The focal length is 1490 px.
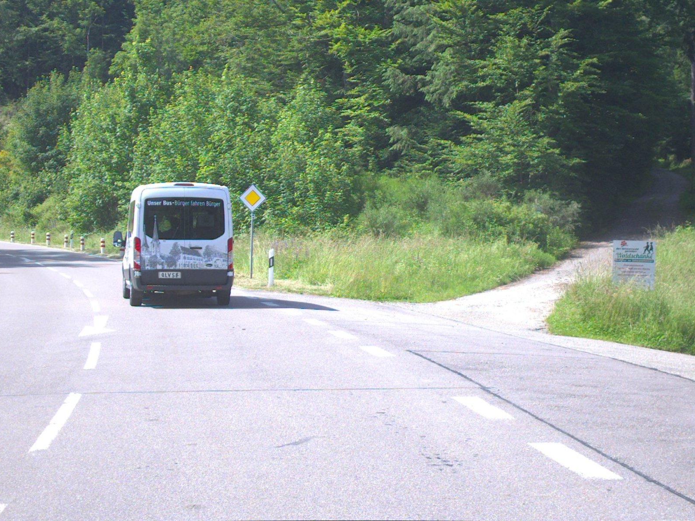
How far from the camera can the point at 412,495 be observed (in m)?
8.64

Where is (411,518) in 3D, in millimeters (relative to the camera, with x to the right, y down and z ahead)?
(339, 1364, 7926)

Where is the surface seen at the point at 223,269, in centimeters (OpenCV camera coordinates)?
(-238, 17, 2845)

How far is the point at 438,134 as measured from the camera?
6644cm

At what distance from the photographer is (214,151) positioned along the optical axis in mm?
69823

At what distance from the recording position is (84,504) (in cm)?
850

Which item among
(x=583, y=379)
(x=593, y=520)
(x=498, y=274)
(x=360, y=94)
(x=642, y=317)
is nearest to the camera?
(x=593, y=520)

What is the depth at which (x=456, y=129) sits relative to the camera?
6537 centimetres

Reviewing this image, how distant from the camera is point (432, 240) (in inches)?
1709

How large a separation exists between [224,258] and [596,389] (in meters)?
14.5

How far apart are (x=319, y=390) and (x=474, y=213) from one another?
3768 cm

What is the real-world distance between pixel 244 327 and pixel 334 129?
41.5 meters

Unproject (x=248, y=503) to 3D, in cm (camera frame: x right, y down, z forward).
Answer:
(-56, 136, 838)

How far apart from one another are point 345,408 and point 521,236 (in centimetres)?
3900

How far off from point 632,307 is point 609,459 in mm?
19124

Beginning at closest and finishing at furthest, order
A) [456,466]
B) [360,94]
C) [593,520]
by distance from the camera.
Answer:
[593,520]
[456,466]
[360,94]

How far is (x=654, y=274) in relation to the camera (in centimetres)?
3493

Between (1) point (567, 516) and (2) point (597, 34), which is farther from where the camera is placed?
(2) point (597, 34)

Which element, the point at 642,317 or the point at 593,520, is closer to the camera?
the point at 593,520

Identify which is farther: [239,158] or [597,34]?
[597,34]

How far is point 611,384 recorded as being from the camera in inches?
606

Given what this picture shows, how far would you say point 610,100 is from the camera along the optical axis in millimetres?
64139

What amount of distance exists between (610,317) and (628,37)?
34.4m
